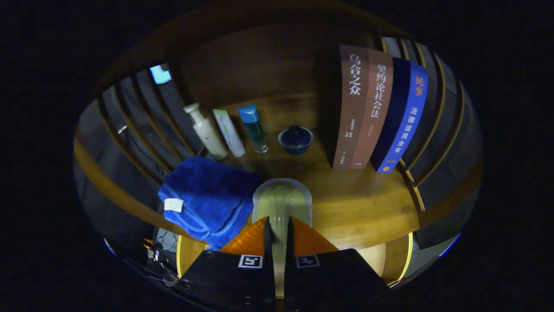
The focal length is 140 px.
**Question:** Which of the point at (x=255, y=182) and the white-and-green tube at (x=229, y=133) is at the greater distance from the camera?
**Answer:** The white-and-green tube at (x=229, y=133) is further away.

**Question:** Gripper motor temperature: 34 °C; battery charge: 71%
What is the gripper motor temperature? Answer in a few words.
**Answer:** 34 °C

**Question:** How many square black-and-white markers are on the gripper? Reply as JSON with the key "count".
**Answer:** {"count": 2}

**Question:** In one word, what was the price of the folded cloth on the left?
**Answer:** Unknown

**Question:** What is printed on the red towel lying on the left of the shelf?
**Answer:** The towel is blue, not red.

